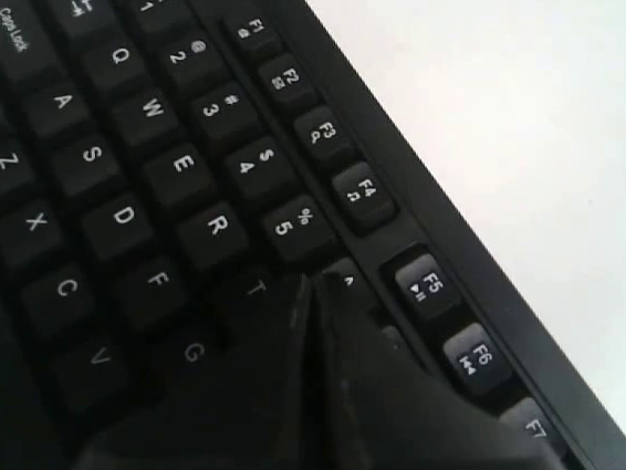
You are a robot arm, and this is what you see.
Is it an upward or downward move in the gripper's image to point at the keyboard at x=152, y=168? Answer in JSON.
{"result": "up"}

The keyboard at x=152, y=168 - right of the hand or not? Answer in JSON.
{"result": false}

